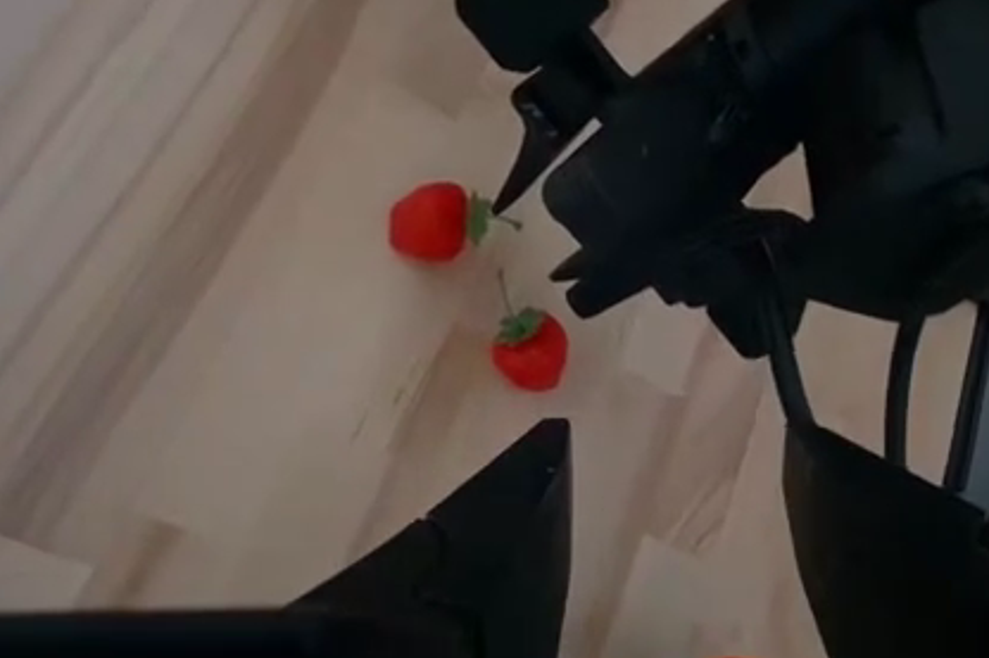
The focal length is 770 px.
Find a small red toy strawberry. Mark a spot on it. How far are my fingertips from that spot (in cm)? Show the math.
Where the fingertips would meet: pixel (680, 465), depth ≈ 11.0 cm
Small red toy strawberry: pixel (443, 217), depth ≈ 37.9 cm
Ahead = object depth − fingertip depth = 37.9 − 11.0 = 26.9 cm
Right of the fingertips ≈ -9.2 cm
Down from the fingertips ≈ -7.5 cm
Straight-line distance = √(ahead² + right² + down²) = √(26.9² + (-9.2)² + (-7.5)²) = 29.4 cm
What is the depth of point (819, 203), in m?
0.214
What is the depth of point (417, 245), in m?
0.386
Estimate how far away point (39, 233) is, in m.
0.336
